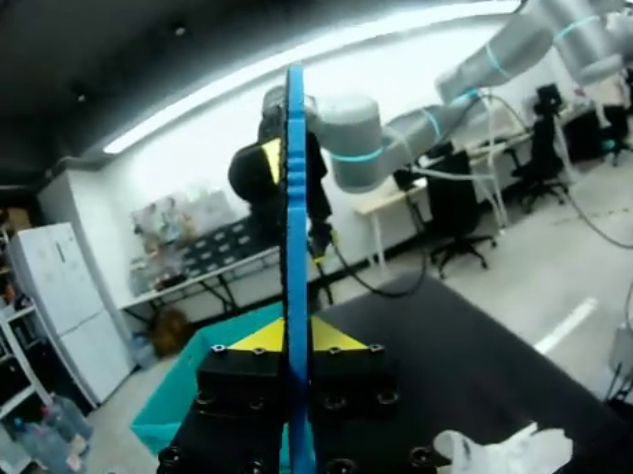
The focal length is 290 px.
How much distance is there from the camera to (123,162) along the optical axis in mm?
3059

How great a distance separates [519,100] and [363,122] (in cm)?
406.7

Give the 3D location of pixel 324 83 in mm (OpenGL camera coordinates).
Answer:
(100, 1701, -2899)

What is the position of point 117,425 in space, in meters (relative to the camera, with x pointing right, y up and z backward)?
(-1.620, -1.657, -1.631)

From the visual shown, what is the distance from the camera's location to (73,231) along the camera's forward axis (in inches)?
96.93

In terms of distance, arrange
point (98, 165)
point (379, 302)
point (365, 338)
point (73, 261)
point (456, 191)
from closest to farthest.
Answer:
point (365, 338)
point (379, 302)
point (456, 191)
point (73, 261)
point (98, 165)

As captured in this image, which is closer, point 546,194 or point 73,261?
point 73,261

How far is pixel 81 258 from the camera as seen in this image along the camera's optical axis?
2440mm

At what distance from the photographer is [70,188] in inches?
96.54

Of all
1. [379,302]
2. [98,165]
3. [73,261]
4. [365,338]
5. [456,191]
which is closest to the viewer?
[365,338]

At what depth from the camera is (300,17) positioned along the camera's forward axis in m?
2.41

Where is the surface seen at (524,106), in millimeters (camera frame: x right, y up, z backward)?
(2937, 1711, -2961)

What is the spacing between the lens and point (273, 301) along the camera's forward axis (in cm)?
332.0

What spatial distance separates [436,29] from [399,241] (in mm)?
2773

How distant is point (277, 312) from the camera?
2.340ft

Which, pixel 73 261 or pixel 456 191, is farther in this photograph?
pixel 73 261

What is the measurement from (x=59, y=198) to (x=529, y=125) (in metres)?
6.17

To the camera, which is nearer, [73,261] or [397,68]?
[73,261]

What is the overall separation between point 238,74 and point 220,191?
1195 mm

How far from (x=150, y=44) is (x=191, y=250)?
7.584 feet

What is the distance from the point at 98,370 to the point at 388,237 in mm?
3477

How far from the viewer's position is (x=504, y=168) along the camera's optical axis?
10.371ft

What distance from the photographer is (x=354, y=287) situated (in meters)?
3.01
